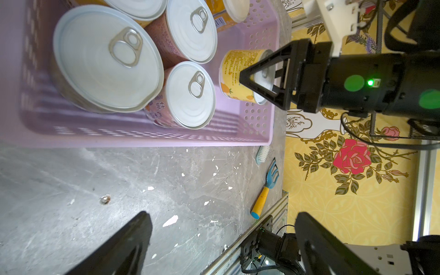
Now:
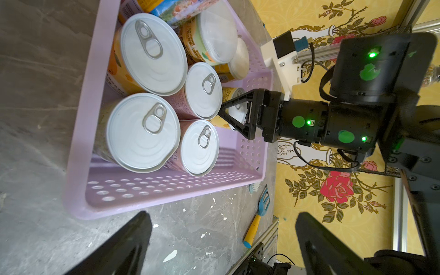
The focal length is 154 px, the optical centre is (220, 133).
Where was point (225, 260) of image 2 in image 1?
[232, 229]
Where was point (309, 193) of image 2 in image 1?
[320, 166]
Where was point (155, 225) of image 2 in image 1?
[150, 188]
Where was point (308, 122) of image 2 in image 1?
moved
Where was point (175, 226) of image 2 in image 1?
[174, 191]
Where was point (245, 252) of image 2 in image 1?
[253, 224]
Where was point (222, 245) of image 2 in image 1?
[228, 214]
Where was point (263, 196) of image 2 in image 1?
[272, 169]
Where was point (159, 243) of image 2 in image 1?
[157, 207]
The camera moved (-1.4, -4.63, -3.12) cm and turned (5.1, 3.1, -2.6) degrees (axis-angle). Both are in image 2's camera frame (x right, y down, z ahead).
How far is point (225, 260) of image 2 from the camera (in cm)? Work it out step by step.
Match in image 1: (232, 229)
Lens distortion: small, but non-square pixels can throw off triangulation
Depth ≈ 39.3 cm
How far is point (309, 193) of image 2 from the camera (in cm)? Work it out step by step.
Match in image 1: (320, 166)
Lens distortion: small
Corrected for the turn = (320, 166) rotated by (-5.1, -3.1, 2.6) degrees = (309, 184)
Parallax in y = 184 - 193 = -9 px, too small to triangulate
Depth ≈ 69.0 cm
